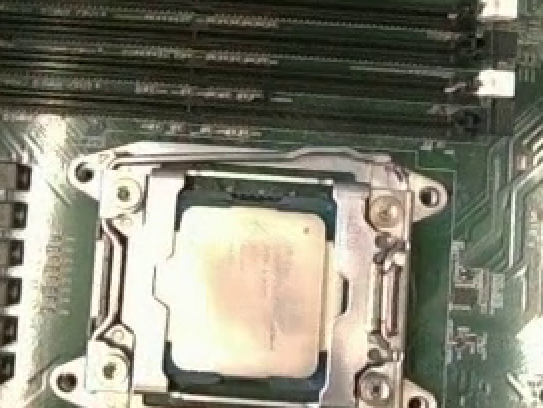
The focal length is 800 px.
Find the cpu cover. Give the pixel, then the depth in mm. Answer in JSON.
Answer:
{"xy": [394, 263], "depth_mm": 210}

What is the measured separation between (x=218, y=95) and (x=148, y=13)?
0.098 ft

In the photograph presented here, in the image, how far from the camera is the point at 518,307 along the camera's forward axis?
0.710 ft

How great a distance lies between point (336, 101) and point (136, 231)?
0.064 meters

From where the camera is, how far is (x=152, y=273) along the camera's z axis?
0.682 feet

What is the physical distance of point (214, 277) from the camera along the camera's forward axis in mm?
207

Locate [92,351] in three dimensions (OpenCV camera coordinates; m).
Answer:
(-0.047, 0.038, 0.208)

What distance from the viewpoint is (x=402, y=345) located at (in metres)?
0.210

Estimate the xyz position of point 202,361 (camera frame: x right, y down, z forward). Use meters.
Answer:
(-0.018, 0.040, 0.206)

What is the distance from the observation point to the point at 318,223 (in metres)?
0.208

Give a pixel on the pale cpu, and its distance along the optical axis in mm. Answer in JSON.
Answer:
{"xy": [244, 289], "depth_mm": 207}

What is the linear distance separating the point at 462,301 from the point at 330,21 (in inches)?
3.31

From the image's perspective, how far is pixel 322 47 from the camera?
0.215 m

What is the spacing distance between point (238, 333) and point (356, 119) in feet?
0.211

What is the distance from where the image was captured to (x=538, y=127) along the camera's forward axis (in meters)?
0.218

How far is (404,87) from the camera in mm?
214
